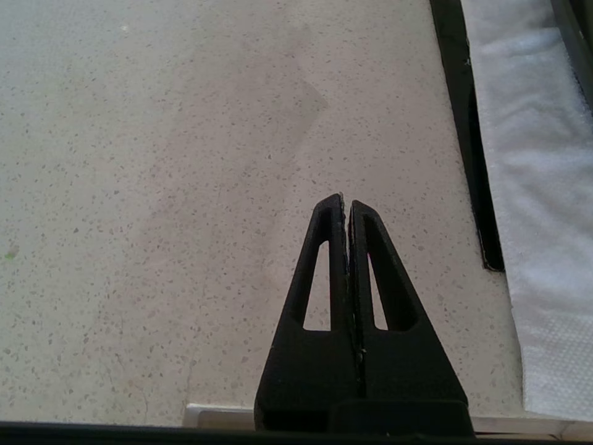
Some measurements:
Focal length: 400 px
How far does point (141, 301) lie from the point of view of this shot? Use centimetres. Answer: Roughly 29.8 centimetres from the viewpoint.
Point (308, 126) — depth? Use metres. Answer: Roughly 0.356 metres.
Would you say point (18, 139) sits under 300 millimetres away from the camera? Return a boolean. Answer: false
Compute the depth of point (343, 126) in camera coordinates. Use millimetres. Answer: The camera is 354 millimetres from point (343, 126).
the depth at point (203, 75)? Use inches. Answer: Point (203, 75) sits about 15.4 inches away.
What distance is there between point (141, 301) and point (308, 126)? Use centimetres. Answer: Approximately 20.0 centimetres.
